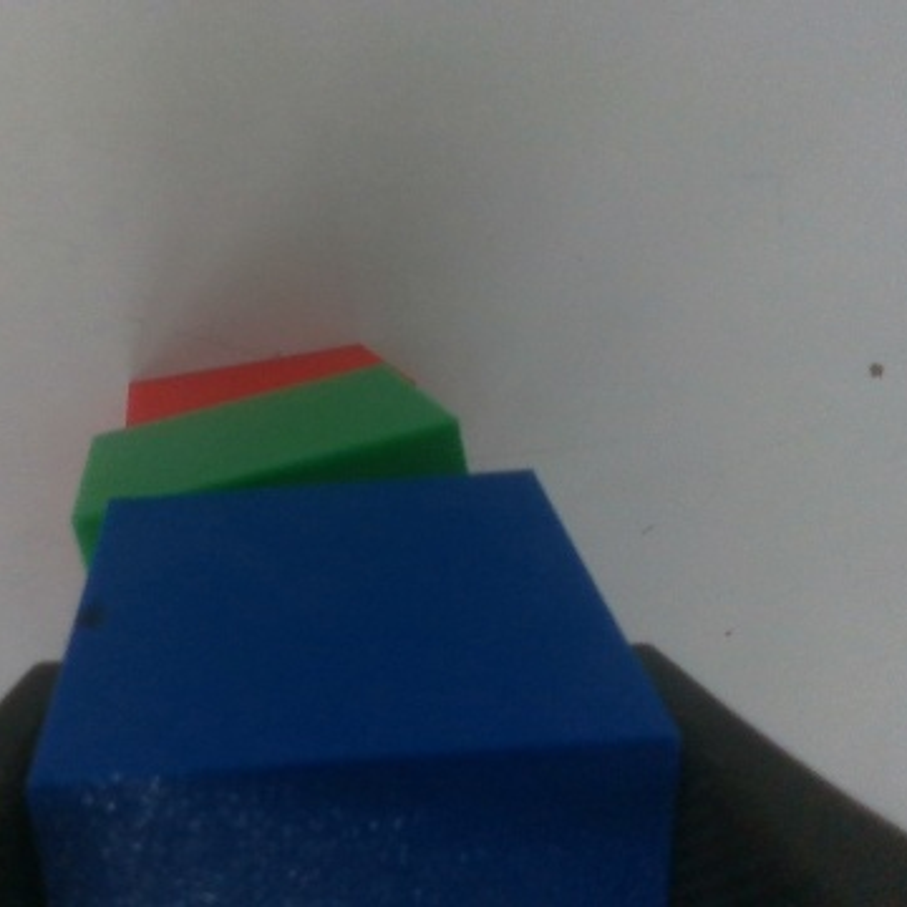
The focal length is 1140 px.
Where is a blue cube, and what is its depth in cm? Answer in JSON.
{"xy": [361, 726], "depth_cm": 9.1}
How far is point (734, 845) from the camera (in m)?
0.086
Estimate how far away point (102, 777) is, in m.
0.087
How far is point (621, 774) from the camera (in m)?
0.094
